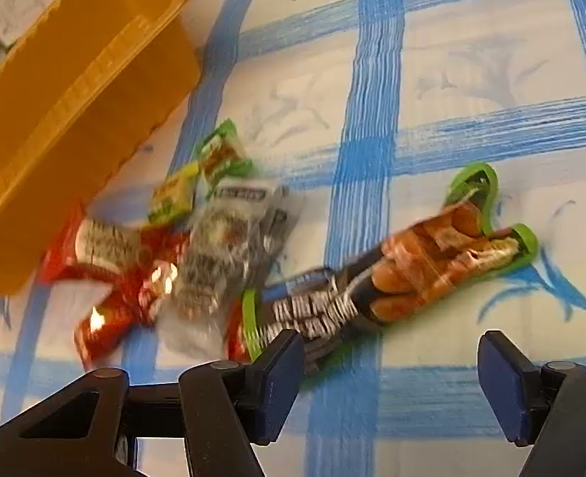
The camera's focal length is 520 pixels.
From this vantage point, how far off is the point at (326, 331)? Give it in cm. 19.3
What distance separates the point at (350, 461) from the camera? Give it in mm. 182
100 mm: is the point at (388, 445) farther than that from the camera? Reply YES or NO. YES
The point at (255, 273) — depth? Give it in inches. 9.0
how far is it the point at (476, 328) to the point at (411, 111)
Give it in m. 0.111
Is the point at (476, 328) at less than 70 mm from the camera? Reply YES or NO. NO
